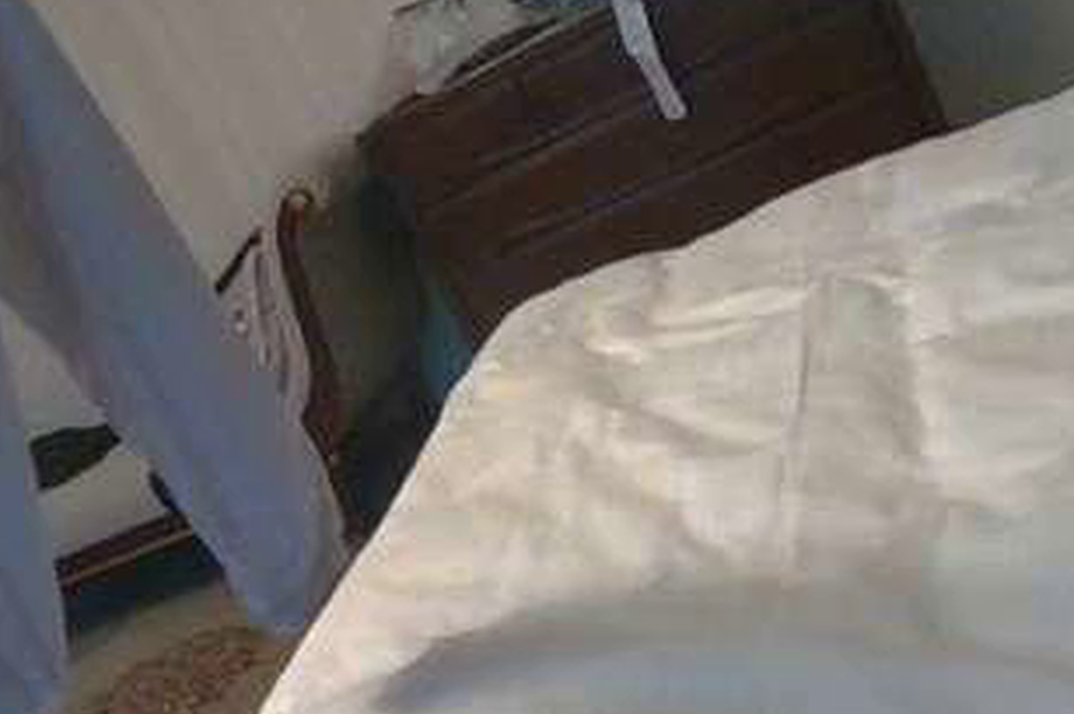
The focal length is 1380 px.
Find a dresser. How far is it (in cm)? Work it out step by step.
Position in the image: (537, 173)
Opposite edges: (407, 221), (892, 3)
Size in pixels = √((892 - 407)² + (221 - 3)²) = 532 px
True size ≈ 114.3 cm
Distance from the camera = focal length · true size / size in pixels = 1380 · 114.3 / 532 = 296.5 cm
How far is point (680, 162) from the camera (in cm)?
301.9
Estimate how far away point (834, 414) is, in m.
0.94
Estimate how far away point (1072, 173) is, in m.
1.20
